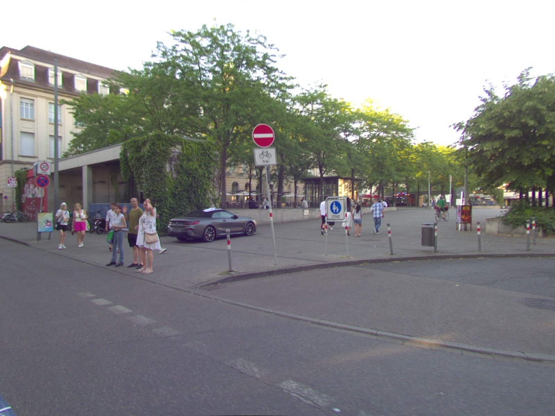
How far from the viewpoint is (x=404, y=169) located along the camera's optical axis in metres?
43.2

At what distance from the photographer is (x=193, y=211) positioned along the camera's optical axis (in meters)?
15.2

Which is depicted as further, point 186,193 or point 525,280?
point 186,193

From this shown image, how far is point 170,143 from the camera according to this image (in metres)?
17.2

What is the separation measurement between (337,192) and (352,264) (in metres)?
43.1

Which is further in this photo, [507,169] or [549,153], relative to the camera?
[507,169]

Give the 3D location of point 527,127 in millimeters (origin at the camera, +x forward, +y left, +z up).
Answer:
(15088, -10227, 3241)

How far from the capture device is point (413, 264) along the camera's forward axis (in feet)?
31.8

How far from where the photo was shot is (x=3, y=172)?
4233 cm

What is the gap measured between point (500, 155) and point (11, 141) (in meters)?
52.4

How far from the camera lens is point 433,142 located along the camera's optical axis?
1738 inches

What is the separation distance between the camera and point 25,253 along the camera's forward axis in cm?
1170

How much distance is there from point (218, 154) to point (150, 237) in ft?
40.5

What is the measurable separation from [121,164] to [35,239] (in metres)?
7.39

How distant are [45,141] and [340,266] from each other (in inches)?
2005

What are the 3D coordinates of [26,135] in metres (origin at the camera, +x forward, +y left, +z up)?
(44.34, 34.01, 9.53)

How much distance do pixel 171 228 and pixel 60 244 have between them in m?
4.30

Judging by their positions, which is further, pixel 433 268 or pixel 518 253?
pixel 518 253

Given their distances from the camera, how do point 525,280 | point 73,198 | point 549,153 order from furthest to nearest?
point 73,198
point 549,153
point 525,280

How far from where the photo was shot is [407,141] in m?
42.0

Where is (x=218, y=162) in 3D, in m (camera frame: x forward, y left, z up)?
(19.71, 3.42, 2.54)

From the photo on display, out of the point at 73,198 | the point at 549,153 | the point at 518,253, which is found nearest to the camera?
the point at 518,253

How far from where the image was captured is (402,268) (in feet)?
29.8
